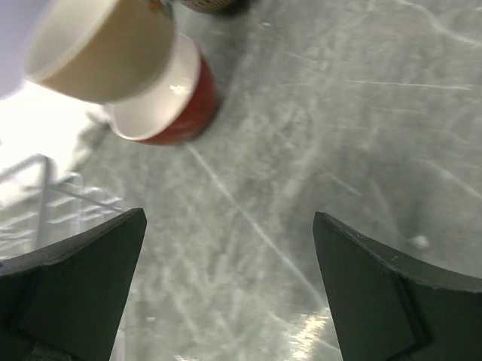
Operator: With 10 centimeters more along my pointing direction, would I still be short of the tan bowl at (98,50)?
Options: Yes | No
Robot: No
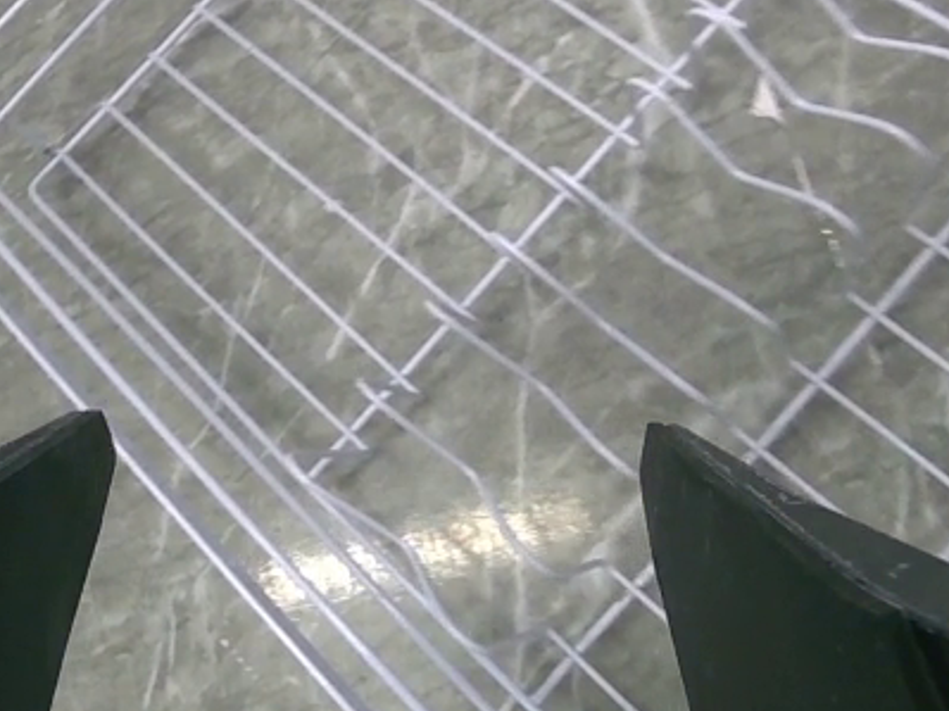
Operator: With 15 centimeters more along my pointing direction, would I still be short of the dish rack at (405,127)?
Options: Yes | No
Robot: Yes
